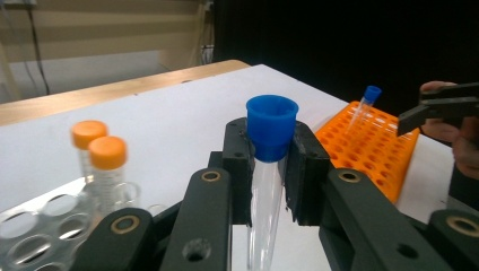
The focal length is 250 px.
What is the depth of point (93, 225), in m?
0.161
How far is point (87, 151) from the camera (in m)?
0.158
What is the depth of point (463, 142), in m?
0.265
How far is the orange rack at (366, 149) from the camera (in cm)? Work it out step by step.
True span ≈ 12.4 cm
Edges: (331, 119), (407, 166)
Span in the image = √((407 − 331)² + (166 − 119)²) = 89 px
Depth = focal length × true span ÷ span in the image = 250 × 12.4 ÷ 89 = 34.8 cm
